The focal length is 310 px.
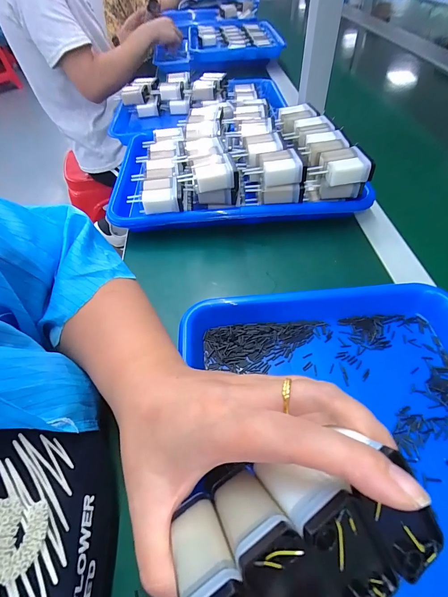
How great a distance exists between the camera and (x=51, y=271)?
0.802 ft

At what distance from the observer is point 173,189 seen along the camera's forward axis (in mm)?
367

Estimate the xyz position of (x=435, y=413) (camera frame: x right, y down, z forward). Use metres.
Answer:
(0.163, 0.088, 0.237)

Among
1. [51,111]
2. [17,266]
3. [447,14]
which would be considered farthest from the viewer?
[447,14]

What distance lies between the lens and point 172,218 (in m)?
0.367

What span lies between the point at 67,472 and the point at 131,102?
0.685 metres

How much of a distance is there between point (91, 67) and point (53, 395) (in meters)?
0.931

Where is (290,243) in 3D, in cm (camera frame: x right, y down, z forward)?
(8.2, -6.7, 37.8)

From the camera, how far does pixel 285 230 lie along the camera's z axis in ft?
1.279

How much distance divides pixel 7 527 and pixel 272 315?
0.227 meters

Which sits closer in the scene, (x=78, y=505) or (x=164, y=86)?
(x=78, y=505)

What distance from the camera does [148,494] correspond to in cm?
13.7

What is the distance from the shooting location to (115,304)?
0.231 meters

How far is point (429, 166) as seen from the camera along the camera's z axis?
172.3 centimetres

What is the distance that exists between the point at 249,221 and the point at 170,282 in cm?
12.4

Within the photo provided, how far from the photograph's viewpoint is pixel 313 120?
41.5 centimetres

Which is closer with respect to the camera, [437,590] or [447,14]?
[437,590]

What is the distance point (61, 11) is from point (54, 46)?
0.069m

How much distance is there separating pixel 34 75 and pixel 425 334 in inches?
41.68

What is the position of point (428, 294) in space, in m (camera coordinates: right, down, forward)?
(0.187, -0.004, 0.281)

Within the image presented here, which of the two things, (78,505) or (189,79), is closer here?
(78,505)

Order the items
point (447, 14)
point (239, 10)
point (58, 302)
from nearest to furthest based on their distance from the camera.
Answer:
point (58, 302) < point (239, 10) < point (447, 14)

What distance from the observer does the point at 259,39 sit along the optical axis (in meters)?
0.898
